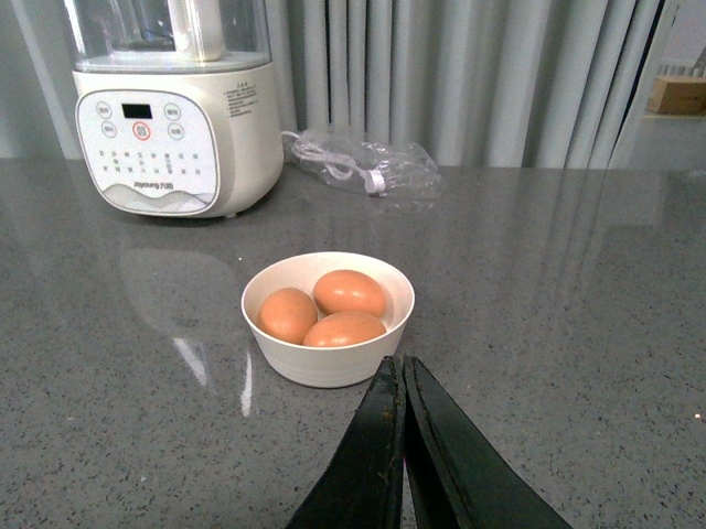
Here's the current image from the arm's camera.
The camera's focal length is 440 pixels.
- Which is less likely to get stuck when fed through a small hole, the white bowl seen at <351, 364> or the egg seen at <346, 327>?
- The egg.
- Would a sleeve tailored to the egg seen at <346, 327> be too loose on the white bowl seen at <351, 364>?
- No.
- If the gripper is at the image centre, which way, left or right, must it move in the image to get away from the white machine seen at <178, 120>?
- Right.
